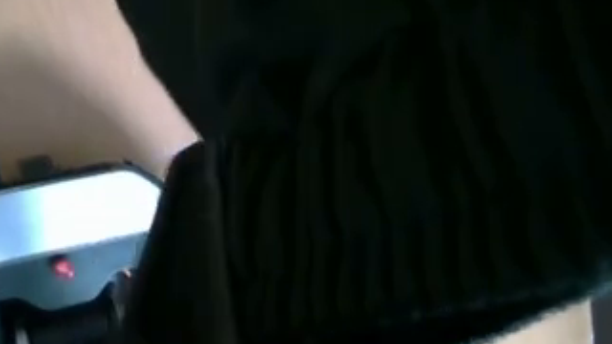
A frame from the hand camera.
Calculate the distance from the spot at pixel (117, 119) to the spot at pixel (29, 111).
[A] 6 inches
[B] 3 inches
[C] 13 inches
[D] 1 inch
[A] 6 inches
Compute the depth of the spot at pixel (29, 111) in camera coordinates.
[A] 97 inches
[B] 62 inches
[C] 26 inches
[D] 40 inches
[D] 40 inches
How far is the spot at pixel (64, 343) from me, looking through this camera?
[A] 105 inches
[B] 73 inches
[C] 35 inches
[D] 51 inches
[C] 35 inches
